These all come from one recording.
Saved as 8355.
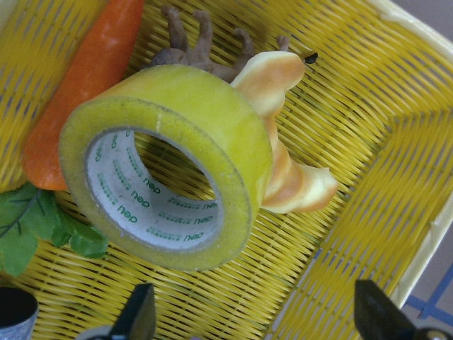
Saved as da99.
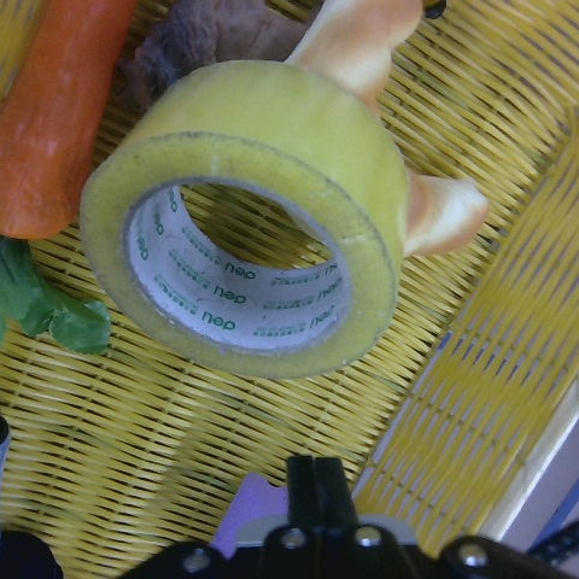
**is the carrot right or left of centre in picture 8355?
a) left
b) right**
a

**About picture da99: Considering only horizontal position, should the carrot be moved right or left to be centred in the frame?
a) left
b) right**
b

